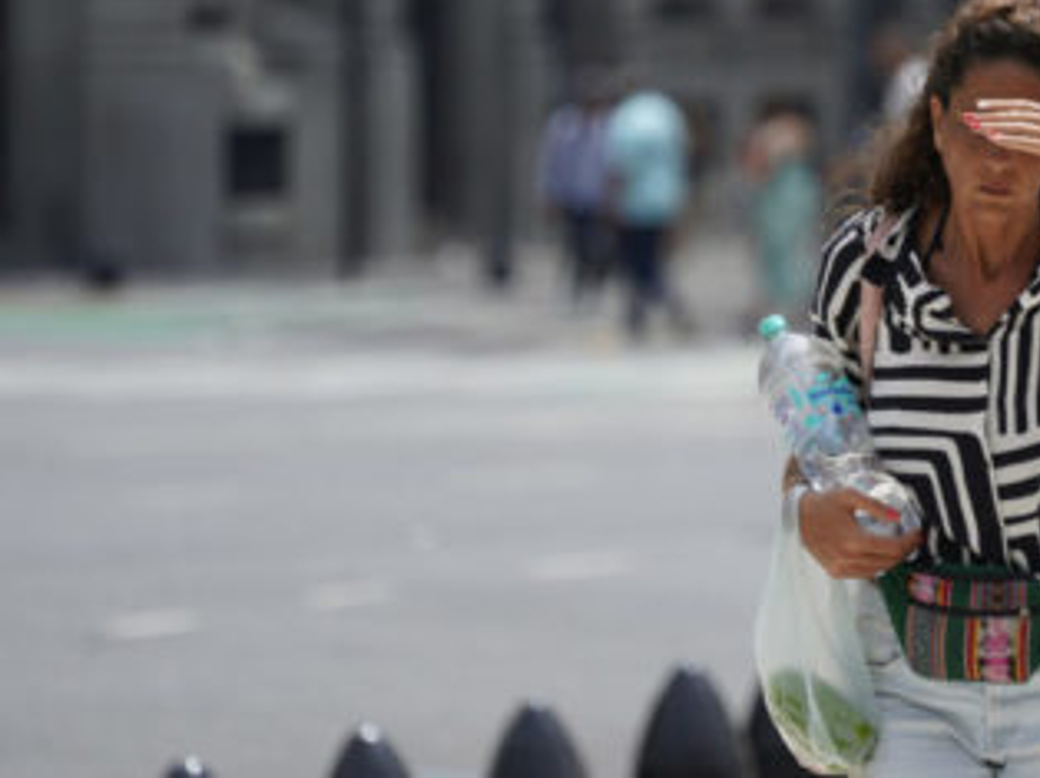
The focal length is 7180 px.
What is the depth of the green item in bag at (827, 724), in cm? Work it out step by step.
Endpoints: (770, 719), (875, 719)
Actual span ≈ 12.7 cm
Apparent span = 875 − 770 = 105 px
Depth = focal length × actual span / apparent span = 7180 × 12.7 / 105 = 868.4 cm
